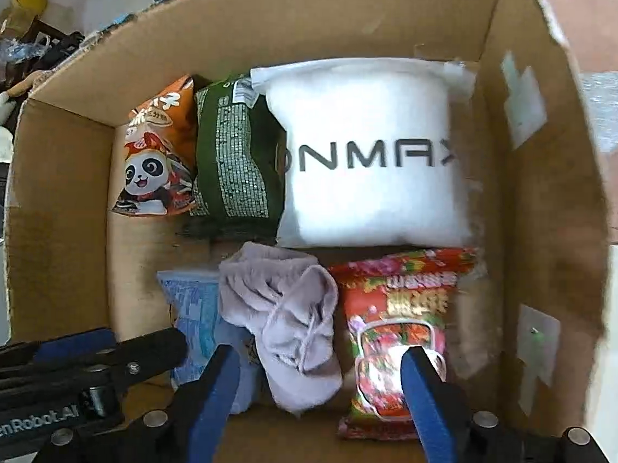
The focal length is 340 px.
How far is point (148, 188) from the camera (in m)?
0.209
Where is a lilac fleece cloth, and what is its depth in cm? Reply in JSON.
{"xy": [277, 292], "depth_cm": 17.2}
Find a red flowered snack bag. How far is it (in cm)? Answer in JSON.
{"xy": [395, 298], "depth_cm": 17.0}
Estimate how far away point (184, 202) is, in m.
0.202
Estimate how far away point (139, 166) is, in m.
0.202
